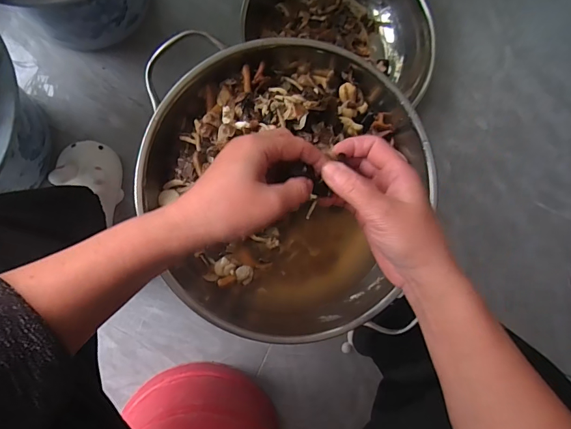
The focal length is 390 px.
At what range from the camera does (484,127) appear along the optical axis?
2.788 ft

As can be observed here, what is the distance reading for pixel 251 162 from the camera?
27.6 centimetres

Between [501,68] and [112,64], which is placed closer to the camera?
[112,64]

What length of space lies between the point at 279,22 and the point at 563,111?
2.074 feet

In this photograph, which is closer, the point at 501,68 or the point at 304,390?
the point at 304,390

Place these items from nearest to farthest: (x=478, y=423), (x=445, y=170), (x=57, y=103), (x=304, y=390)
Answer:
(x=478, y=423), (x=57, y=103), (x=304, y=390), (x=445, y=170)

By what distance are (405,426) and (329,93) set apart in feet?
1.245

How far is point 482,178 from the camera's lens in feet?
2.796

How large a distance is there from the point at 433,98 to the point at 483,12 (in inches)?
8.80

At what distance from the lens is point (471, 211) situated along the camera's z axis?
84.8cm

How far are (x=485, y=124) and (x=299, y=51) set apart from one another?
522mm

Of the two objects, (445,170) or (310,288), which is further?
(445,170)

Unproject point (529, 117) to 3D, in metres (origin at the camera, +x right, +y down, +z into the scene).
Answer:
(0.520, -0.207, 0.844)

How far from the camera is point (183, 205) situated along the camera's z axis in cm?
26.5

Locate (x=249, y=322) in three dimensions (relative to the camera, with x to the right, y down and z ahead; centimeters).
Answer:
(-4.9, 14.5, 52.1)

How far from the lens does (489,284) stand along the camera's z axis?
33.29 inches

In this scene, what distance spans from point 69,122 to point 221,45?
0.405 metres

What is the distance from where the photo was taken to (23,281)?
0.221 m

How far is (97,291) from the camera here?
9.22 inches

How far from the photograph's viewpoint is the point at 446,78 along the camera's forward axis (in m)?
0.836

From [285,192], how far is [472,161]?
2.291 ft

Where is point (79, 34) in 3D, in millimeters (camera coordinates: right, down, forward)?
(-333, -290, 618)

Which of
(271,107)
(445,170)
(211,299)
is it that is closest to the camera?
(271,107)
